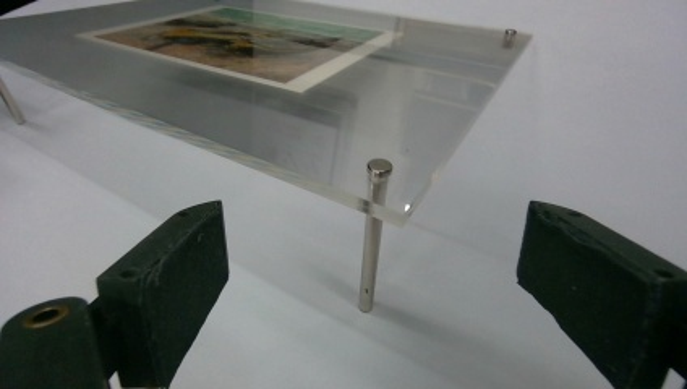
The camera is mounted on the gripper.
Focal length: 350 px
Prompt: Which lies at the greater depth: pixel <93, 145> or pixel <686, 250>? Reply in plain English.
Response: Of pixel <93, 145> and pixel <686, 250>, the camera is farther from pixel <93, 145>.

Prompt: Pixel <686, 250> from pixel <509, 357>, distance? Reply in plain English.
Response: distance from pixel <686, 250> to pixel <509, 357> is roughly 9.5 centimetres

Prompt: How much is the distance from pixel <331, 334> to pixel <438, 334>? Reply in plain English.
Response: Between pixel <331, 334> and pixel <438, 334>, the distance is 4.3 centimetres.

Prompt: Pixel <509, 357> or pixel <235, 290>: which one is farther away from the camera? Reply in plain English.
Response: Depth comparison of pixel <509, 357> and pixel <235, 290>: the farther is pixel <235, 290>.

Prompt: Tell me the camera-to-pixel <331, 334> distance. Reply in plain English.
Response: The depth of pixel <331, 334> is 14.4 centimetres.

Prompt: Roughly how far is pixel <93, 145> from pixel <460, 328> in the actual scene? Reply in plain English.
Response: The 3D distance between pixel <93, 145> and pixel <460, 328> comes to 25.7 centimetres.

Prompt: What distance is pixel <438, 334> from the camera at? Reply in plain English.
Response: The depth of pixel <438, 334> is 14.0 centimetres.

